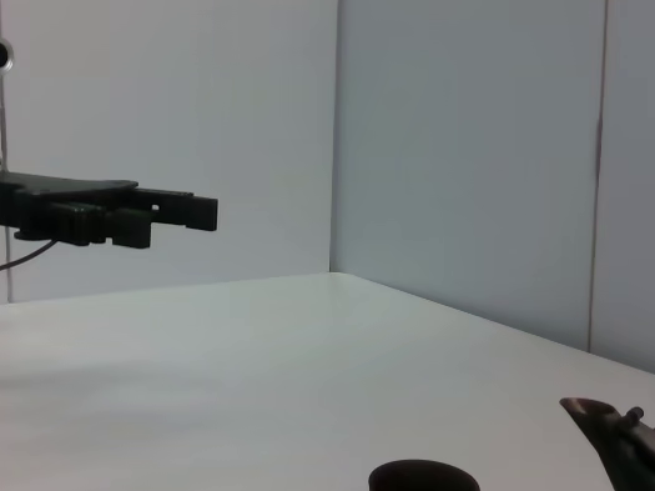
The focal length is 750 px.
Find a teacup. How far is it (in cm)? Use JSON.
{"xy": [423, 490], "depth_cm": 37.0}
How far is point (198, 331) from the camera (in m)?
0.701
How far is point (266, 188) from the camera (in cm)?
92.4
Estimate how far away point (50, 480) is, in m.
0.411
